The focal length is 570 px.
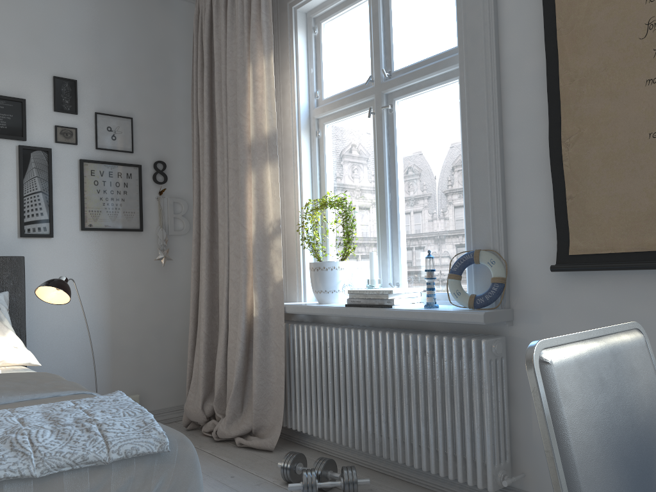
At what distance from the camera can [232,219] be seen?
3.12 metres

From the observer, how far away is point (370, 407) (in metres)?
2.48

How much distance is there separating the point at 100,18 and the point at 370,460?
2.96 meters

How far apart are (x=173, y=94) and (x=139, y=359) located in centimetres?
171

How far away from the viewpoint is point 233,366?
3.08 metres

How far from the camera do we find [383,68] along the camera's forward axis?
269 cm

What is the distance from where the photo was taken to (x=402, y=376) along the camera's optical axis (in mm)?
2333

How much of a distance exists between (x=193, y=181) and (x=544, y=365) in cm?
293

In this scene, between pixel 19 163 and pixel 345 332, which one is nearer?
pixel 345 332

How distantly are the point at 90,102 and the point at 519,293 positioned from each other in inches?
106

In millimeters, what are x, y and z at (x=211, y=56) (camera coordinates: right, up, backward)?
(-694, 1196, -3391)

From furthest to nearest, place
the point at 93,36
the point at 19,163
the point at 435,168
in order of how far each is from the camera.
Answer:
1. the point at 93,36
2. the point at 19,163
3. the point at 435,168

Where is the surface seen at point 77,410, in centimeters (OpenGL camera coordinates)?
(-60, -37, -137)

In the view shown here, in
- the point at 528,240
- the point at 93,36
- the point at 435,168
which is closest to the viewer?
the point at 528,240

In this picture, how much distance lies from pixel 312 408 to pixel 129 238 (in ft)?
5.20

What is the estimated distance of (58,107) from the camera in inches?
128

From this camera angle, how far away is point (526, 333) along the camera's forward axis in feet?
6.77

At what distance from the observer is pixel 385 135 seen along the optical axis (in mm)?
2705

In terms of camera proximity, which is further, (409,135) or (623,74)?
(409,135)

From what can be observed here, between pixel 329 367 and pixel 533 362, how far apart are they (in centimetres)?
190

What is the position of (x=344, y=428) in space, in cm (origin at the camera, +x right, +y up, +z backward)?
(8, -79, -261)

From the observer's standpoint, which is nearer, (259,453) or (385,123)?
(385,123)

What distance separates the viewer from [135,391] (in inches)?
136
